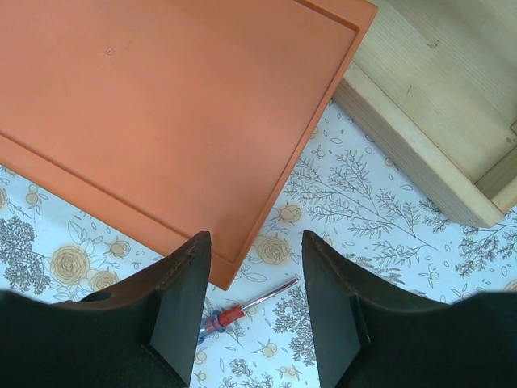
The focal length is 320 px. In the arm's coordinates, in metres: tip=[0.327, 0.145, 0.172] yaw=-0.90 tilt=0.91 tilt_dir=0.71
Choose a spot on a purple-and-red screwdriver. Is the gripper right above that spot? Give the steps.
Purple-and-red screwdriver: pixel (230, 314)
Going straight down, the gripper lands at: (257, 235)
Offset right in the picture ~ -0.032 m
Offset up in the picture ~ -0.084 m
Picture right, in the arm's axes = (cos(yaw), sin(yaw)) = (cos(-0.90), sin(-0.90)) = (0.622, -0.783)
Picture up, in the arm's axes = (-sin(yaw), cos(yaw)) = (0.783, 0.622)
Move = offset right * picture right + offset up * picture up = -0.032 * (0.622, -0.783) + (-0.084) * (0.783, 0.622) = (-0.086, -0.027) m
New position = tip + move = (0.327, 0.145) + (-0.086, -0.027) = (0.241, 0.118) m
Length of the move = sqrt((-0.086)**2 + (-0.027)**2) = 0.090 m
Lined up (within 0.02 m)? 0.090 >= 0.02, so no
